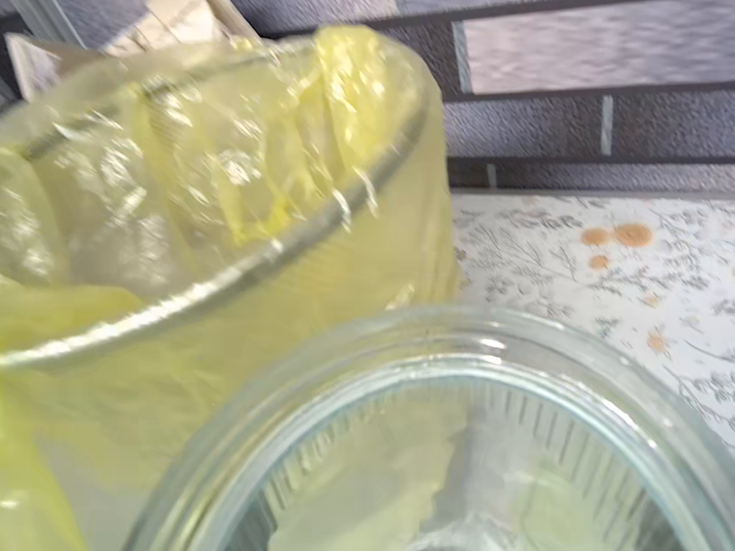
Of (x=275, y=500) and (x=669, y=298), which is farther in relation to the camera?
(x=669, y=298)

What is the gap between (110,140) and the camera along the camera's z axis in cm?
29.4

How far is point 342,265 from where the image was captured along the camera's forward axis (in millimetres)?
155

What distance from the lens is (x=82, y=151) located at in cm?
28.5

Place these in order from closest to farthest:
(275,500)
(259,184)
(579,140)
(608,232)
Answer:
1. (275,500)
2. (259,184)
3. (608,232)
4. (579,140)

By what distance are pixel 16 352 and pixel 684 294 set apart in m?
0.467

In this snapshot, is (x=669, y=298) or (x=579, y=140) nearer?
(x=669, y=298)

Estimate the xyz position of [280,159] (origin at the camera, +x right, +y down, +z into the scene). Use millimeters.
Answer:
(-51, -67, 290)

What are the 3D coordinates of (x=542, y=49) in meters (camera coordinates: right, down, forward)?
(0.205, -0.247, 0.491)

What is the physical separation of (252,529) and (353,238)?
8.4 cm

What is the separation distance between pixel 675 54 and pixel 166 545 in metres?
0.567

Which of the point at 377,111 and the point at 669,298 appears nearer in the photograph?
the point at 377,111

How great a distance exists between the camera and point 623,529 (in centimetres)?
7.3

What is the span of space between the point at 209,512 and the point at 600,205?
539 millimetres

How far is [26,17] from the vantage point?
75.4 centimetres

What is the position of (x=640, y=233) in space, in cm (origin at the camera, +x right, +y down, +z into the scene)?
(30.3, -4.3, 45.7)

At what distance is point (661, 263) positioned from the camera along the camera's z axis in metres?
0.422

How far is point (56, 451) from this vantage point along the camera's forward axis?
6.12 inches

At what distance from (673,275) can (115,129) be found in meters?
0.472

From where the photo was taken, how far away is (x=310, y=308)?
157 mm

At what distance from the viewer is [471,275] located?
0.494 metres

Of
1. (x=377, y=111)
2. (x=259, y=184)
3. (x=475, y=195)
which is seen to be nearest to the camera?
(x=377, y=111)

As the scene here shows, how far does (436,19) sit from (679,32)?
0.890ft
